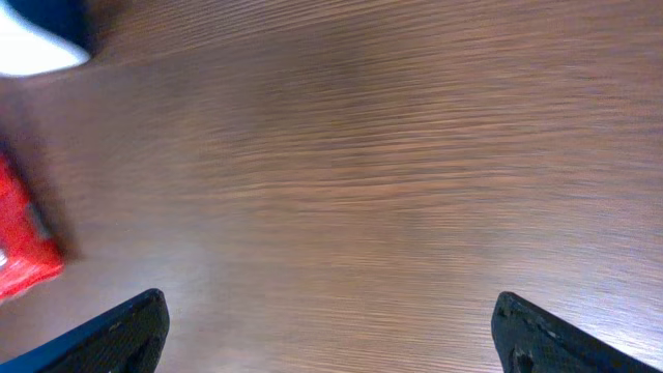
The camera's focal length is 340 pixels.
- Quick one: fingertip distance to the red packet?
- approx. 0.272 metres
